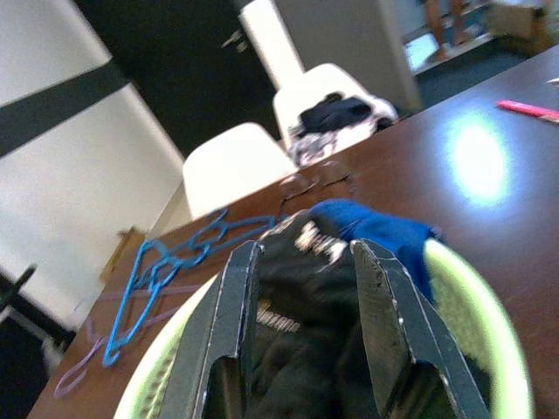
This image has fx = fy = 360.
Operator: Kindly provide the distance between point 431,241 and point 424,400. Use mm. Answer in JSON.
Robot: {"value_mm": 217}
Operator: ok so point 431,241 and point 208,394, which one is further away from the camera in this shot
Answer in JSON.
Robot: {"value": "point 431,241"}
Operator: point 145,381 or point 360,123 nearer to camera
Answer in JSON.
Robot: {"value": "point 145,381"}
